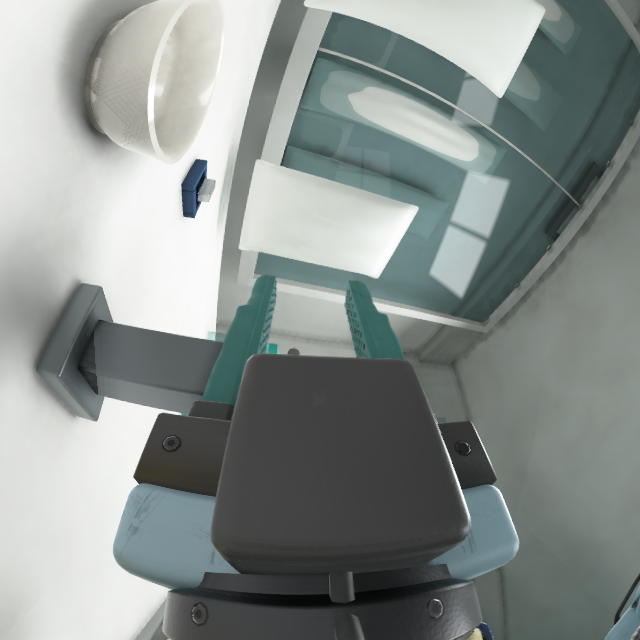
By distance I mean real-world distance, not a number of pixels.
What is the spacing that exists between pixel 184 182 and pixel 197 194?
0.083 feet

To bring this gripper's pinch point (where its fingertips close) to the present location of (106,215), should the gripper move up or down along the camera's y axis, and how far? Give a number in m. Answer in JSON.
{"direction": "up", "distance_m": 0.041}

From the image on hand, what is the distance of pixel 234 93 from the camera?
0.326m

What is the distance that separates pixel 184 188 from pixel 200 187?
0.053m

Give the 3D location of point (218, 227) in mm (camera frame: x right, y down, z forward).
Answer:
(-227, -207, 595)

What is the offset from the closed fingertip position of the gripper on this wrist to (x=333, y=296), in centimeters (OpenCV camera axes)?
(6.9, -9.4, 118.8)

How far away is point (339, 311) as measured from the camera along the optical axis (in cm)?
169.1

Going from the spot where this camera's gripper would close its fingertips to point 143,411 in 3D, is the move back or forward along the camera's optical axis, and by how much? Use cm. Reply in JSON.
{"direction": "forward", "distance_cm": 7.8}

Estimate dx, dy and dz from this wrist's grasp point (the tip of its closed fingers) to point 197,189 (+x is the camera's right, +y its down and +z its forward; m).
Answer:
(-0.143, -0.140, 0.134)

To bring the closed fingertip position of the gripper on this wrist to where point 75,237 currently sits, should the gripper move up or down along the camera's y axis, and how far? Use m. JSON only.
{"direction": "up", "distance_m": 0.022}

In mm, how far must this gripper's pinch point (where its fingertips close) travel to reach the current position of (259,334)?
64

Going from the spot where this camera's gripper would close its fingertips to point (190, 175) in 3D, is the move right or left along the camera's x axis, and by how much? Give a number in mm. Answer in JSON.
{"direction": "left", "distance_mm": 130}

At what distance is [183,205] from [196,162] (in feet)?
0.168

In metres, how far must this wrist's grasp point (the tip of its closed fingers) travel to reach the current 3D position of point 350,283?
0.024

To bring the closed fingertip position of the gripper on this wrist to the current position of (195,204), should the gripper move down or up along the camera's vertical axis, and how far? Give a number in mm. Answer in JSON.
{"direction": "up", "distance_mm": 109}

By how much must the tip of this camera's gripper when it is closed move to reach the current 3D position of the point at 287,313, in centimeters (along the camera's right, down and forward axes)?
(-18.6, -2.1, 151.2)

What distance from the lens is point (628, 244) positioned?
32.14 inches

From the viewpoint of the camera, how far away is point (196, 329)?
55.9 cm

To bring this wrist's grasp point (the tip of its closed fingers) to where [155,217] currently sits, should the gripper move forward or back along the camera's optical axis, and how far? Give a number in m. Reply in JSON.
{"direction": "forward", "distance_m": 0.036}

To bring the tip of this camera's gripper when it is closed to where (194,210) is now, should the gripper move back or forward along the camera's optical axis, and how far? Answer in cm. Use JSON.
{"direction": "forward", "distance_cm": 11.3}
